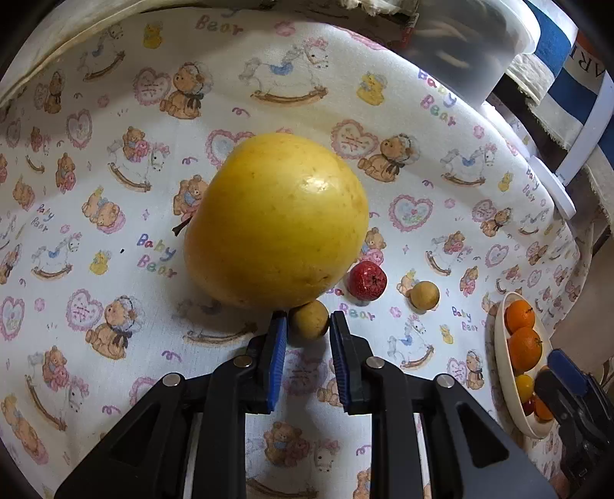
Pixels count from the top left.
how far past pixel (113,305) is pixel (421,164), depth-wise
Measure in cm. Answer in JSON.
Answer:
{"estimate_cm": 3.6}
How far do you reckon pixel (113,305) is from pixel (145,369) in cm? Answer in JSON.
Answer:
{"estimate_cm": 4.2}
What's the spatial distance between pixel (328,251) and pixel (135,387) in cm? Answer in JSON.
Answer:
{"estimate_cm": 11.2}
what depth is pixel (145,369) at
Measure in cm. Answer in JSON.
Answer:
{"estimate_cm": 8.7}
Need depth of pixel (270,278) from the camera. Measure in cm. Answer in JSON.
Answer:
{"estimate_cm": 8.1}
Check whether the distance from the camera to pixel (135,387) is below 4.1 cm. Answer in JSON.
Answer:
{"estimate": false}
